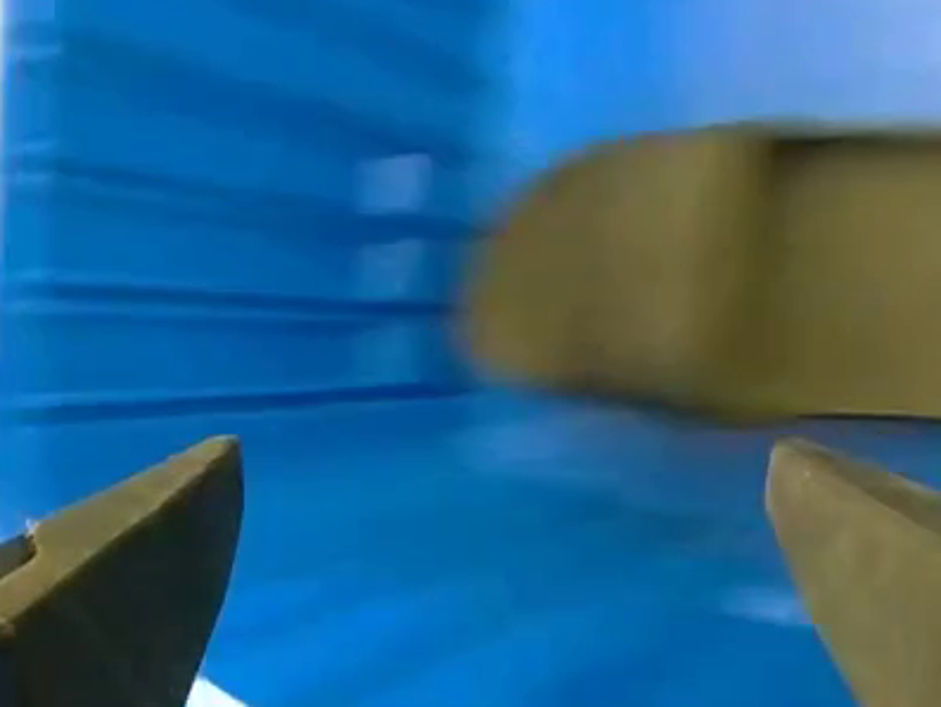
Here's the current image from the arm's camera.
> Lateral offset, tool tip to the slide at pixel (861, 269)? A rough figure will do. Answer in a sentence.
In the left-right direction, the slide at pixel (861, 269) is displaced from the claw by 0.11 metres to the right.
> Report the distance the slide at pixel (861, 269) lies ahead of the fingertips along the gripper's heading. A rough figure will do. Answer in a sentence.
Looking down the gripper's axis, the fingertips are behind the slide at pixel (861, 269) by 0.11 metres.
